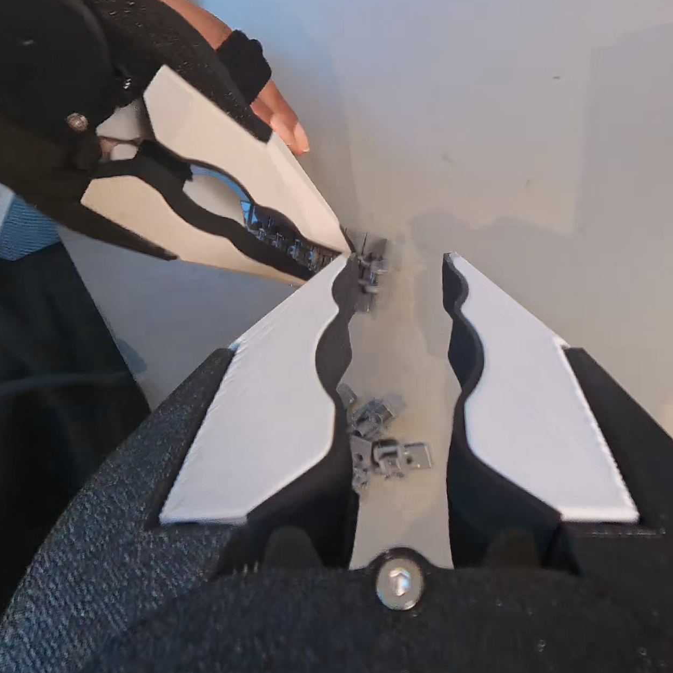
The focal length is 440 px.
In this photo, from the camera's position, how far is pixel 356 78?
0.203 meters

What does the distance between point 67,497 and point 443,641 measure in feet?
0.985

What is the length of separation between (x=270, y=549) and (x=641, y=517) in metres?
0.052

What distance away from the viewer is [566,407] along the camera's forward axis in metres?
0.075

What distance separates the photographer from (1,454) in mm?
282

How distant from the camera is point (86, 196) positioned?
0.607ft

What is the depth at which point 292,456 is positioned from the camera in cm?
7.5

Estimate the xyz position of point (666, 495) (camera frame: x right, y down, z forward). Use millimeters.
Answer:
(50, 24, 60)

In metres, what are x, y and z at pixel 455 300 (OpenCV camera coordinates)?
(0.036, -0.011, 0.124)

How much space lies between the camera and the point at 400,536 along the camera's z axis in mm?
226

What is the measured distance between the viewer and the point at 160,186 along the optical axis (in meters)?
0.185

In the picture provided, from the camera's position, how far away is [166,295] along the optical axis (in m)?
0.298

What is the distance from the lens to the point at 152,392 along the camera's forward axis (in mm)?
317

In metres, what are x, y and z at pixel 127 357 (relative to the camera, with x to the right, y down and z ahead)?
(-0.136, 0.011, 0.327)
